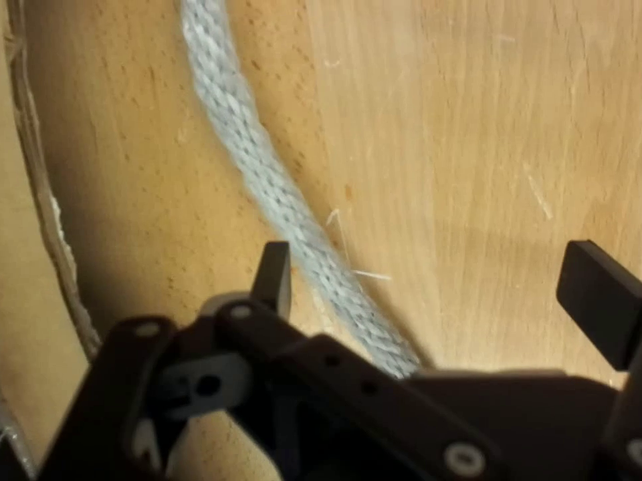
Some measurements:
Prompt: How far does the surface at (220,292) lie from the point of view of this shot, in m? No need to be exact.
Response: Approximately 0.22m.

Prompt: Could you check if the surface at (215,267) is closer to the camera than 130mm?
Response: No

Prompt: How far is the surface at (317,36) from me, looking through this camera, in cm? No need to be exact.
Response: The surface at (317,36) sits about 20cm away.

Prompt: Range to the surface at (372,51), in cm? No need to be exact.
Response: Maybe 20cm.

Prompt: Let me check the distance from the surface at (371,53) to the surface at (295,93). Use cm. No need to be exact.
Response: Close to 4cm.

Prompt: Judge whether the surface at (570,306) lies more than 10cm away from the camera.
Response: Yes

